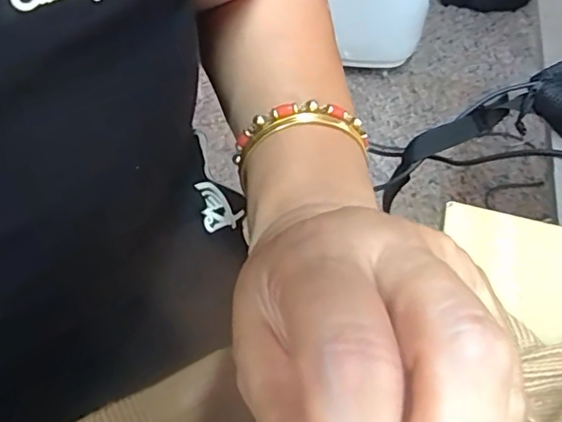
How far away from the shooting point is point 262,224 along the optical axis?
22.4 cm

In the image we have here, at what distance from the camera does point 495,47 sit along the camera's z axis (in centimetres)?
135.8

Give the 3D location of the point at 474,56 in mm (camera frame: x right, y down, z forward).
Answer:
(480, -383, 1339)

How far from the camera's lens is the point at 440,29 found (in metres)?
1.380

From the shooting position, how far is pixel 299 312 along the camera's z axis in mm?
126

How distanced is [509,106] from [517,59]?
2.968 feet

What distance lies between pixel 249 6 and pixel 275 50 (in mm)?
28

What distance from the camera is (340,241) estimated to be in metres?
0.142

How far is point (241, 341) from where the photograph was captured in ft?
0.548

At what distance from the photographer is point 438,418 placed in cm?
10.9

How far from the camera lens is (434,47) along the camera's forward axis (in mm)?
1356

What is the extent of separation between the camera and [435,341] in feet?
0.369

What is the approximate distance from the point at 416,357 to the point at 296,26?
21.6 cm

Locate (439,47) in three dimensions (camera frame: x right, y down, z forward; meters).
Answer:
(0.396, -0.408, 1.352)

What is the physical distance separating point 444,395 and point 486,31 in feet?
4.785

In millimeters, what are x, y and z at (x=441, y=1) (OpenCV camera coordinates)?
(429, -558, 1428)
